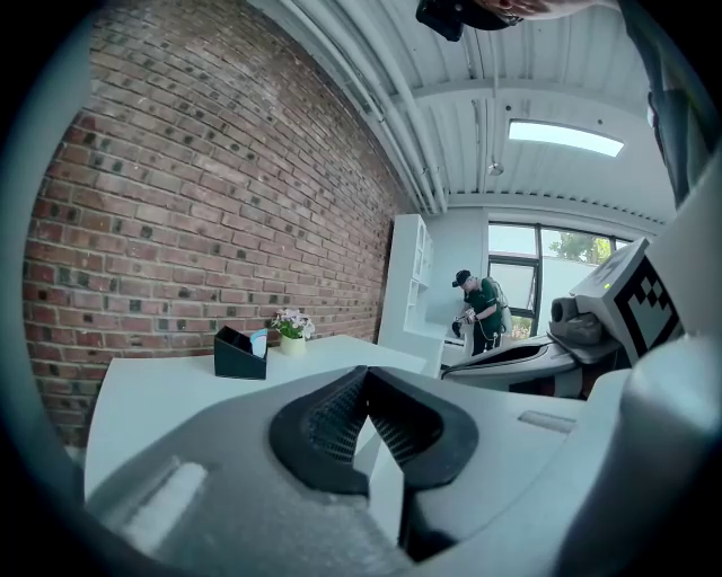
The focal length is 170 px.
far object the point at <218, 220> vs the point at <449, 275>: The point at <449, 275>.
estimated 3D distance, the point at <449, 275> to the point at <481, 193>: 4.6ft.
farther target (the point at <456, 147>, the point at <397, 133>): The point at <456, 147>.
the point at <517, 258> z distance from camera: 6.7ft.
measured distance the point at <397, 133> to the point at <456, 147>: 2.7ft.
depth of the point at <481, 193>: 6.9ft.
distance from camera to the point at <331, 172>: 3.0ft.
